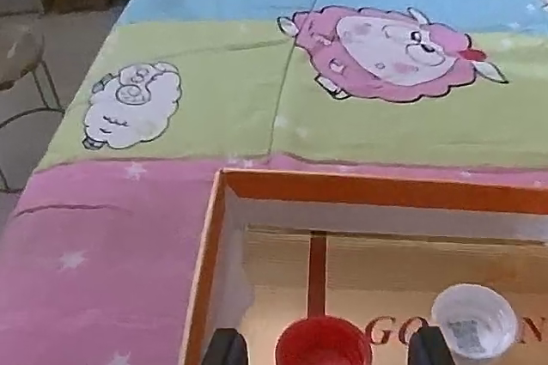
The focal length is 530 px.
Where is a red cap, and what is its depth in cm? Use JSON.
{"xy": [322, 364], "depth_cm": 16.6}
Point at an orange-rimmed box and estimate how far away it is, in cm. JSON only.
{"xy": [510, 197], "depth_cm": 19.3}
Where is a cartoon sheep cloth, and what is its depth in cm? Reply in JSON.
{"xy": [398, 52], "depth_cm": 30.5}
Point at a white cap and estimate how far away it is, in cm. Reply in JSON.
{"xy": [474, 316], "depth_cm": 17.6}
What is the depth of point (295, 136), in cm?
24.9
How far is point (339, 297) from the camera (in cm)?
19.1
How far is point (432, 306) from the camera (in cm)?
17.7
